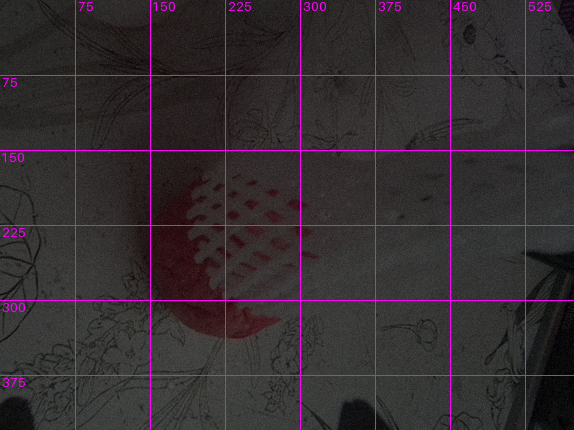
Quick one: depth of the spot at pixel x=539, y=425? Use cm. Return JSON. {"answer_cm": 43.9}
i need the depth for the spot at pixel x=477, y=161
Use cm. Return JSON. {"answer_cm": 14.8}
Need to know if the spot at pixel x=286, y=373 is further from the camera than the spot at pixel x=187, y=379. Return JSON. {"answer": true}
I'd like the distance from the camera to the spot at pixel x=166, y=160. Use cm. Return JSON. {"answer_cm": 24.9}
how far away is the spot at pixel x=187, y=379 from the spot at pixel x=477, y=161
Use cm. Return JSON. {"answer_cm": 16.5}
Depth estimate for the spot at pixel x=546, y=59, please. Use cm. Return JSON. {"answer_cm": 54.2}
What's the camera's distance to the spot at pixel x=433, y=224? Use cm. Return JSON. {"answer_cm": 15.4}
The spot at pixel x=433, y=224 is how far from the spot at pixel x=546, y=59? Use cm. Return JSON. {"answer_cm": 46.6}
